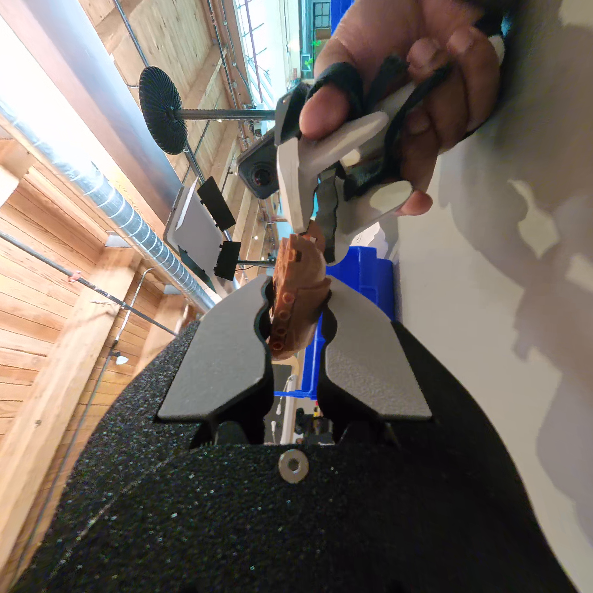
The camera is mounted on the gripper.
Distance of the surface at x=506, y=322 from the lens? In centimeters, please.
13.4cm.

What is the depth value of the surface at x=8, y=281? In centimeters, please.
201.0cm.

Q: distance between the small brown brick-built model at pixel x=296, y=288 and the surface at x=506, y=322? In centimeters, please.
11.9cm.

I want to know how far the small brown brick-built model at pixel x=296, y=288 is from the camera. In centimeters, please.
10.1cm.

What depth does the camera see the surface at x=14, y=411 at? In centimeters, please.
212.4cm.

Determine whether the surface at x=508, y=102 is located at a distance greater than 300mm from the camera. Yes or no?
No.

